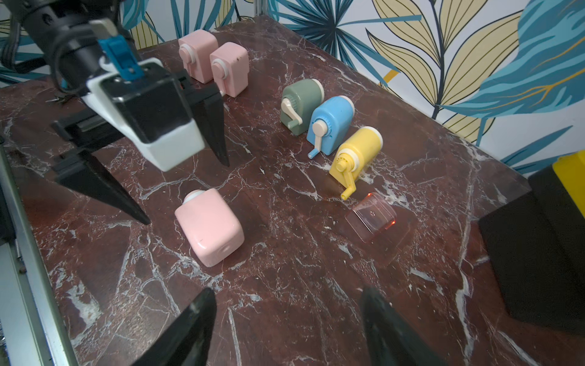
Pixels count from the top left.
Prompt: How far should the end effector advance along its axis to be level with the pink sharpener at pixel (230,61)? Round it.
Response: 39 cm.

Prompt: Which vertical adjustment, up or down in the camera picture, aims the jaws straight at the pink sharpener at pixel (230,61)?
Response: Up.

Prompt: How far do I shift left or right to line up with the pink sharpener at pixel (230,61)? Round it.
Response: Left 11 cm.

Prompt: fingers to the yellow sharpener at pixel (360,149) how far
Round it.
Response: 25 cm.

